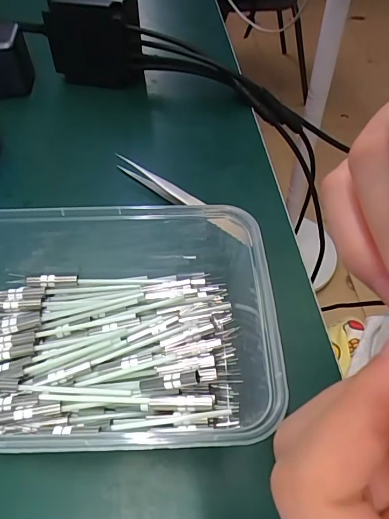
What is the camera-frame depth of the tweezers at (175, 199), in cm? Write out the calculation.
Opposite edges: (116, 155), (248, 235)
True size across the view ≈ 11.2 cm
Size in pixels = √((248 - 116)² + (235 - 155)²) = 154 px
Focal length ≈ 410 px
Depth = focal length · true size / size in pixels = 410 · 11.2 / 154 = 29.8 cm
